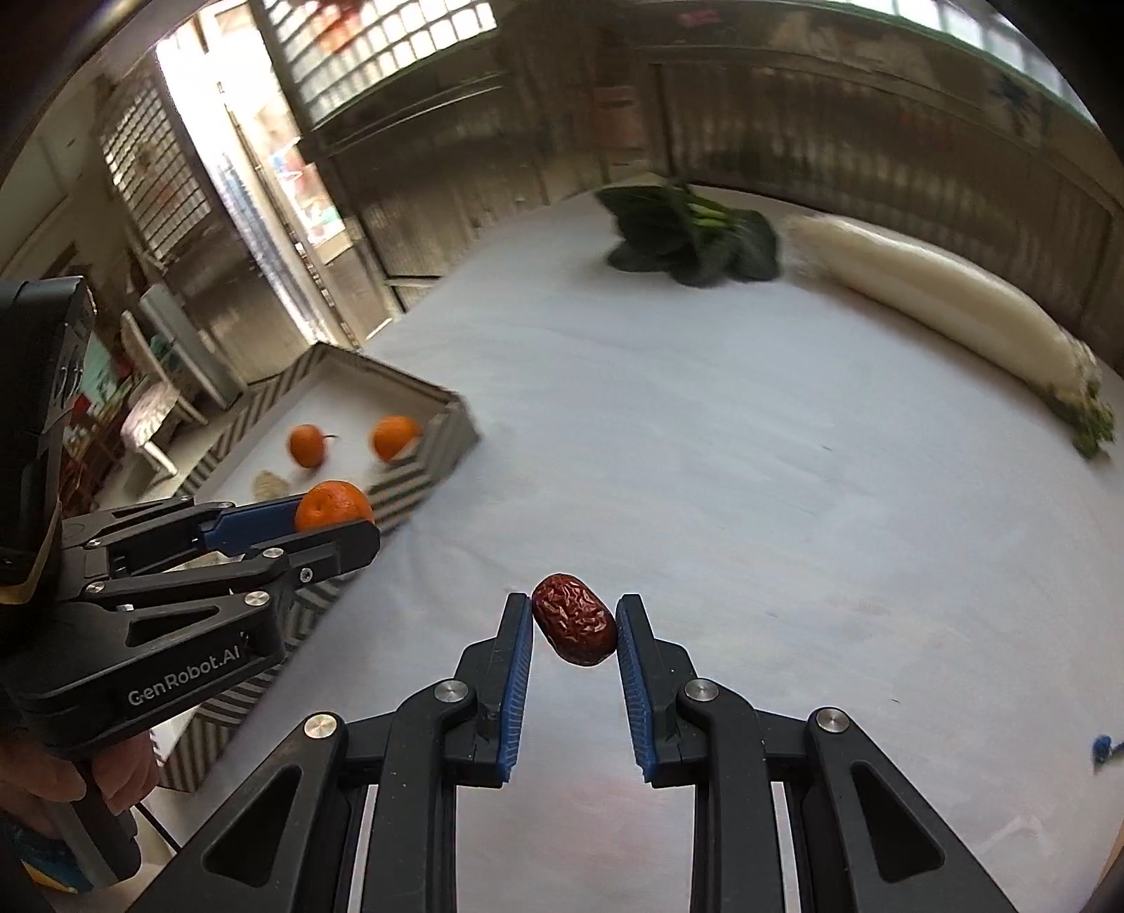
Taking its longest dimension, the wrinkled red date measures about 1.1 in.
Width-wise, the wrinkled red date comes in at 0.7 in.
